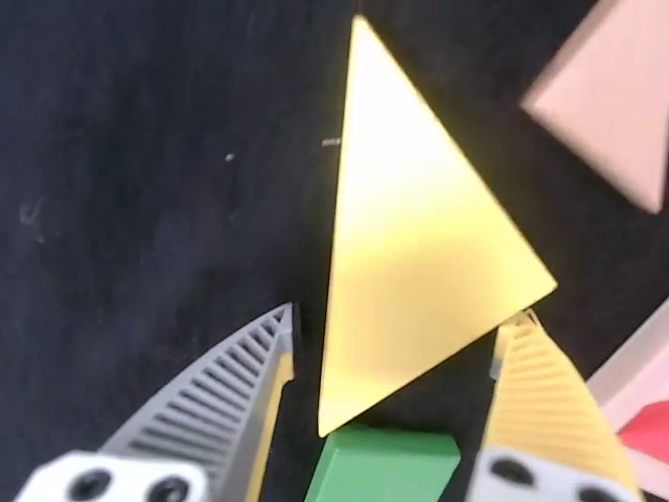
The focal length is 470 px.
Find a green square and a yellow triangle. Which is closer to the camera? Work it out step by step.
Green square: pixel (366, 464), depth ≈ 11.8 cm
Yellow triangle: pixel (433, 266), depth ≈ 9.8 cm
Compare the depths: 9.8 < 11.8
Answer: yellow triangle
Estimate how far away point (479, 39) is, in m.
0.083
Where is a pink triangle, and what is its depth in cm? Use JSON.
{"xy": [644, 434], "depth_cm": 12.1}
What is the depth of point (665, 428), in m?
0.120
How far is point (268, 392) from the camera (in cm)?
9.8
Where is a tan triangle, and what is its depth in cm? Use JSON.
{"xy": [600, 96], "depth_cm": 8.6}
